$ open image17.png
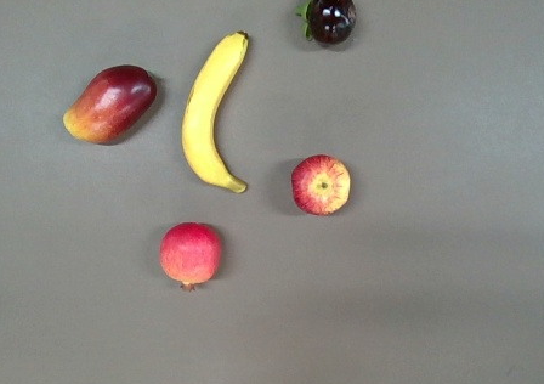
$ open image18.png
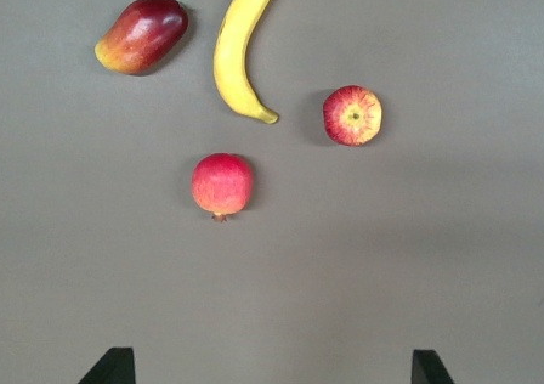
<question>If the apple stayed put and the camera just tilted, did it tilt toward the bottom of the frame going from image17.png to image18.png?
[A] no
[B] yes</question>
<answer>B</answer>
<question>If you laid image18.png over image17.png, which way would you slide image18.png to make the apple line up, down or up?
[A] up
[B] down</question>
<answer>B</answer>
